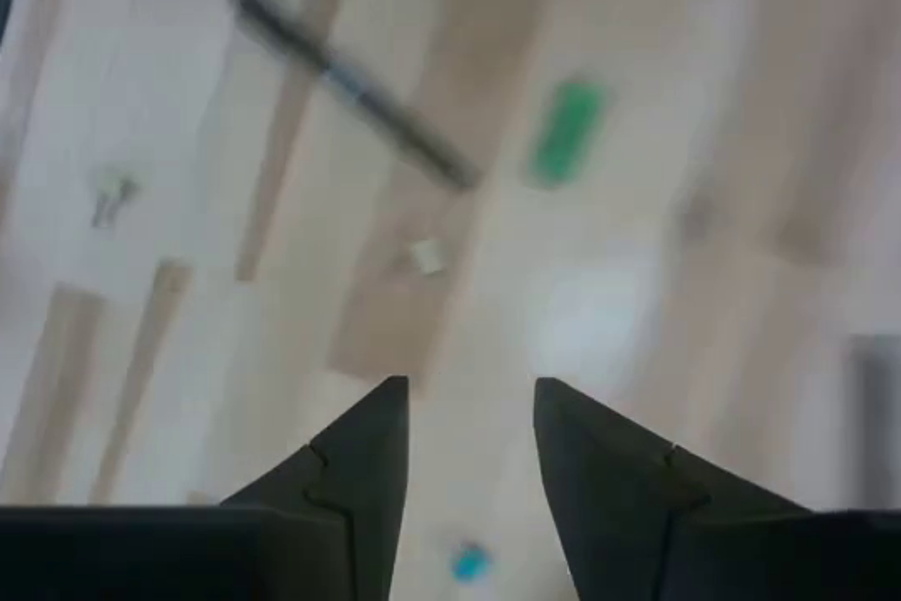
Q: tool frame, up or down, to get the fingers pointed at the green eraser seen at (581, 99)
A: up
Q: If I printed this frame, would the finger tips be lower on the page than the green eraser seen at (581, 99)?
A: yes
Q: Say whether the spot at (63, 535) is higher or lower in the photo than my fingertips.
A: lower
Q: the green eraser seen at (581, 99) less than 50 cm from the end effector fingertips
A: yes
